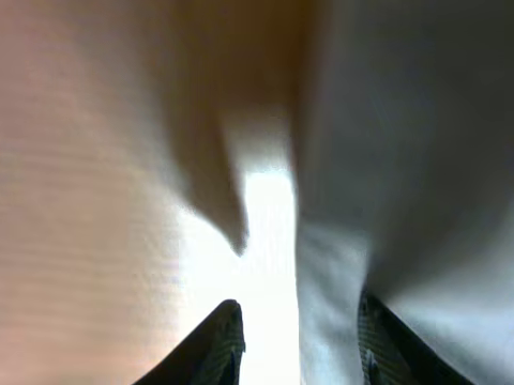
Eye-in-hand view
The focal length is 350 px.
[request] Which direction, left or right, aligns the end effector with the grey fabric at pixel (471, 178)?
(1) right (2) left
[reply] 1
[request] what is distance of the grey fabric at pixel (471, 178) to the camera
(1) 21 cm (2) 10 cm
[reply] 2
[request] Please report the up or down distance, in the wrist camera image, between the gripper's pointing line and the grey fabric at pixel (471, 178).
(1) down: 3 cm (2) up: 3 cm
[reply] 2
